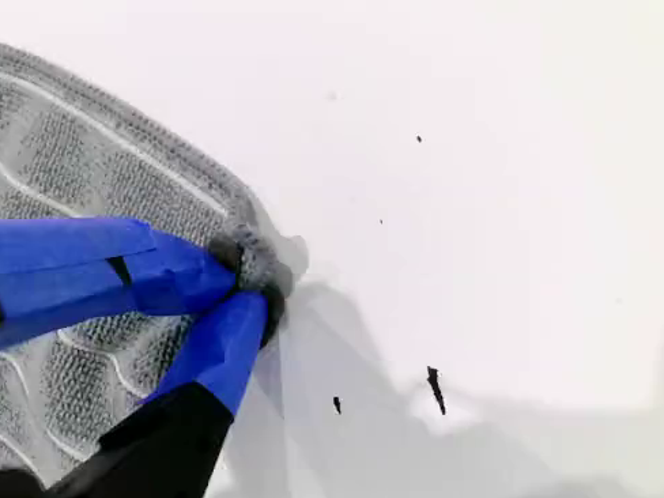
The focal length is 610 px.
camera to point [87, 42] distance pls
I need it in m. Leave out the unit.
0.156

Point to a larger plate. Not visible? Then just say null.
null

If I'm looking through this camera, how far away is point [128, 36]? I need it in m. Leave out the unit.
0.152

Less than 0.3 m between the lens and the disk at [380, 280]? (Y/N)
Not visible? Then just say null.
null

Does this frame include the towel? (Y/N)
Y

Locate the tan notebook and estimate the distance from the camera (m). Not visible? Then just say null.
null

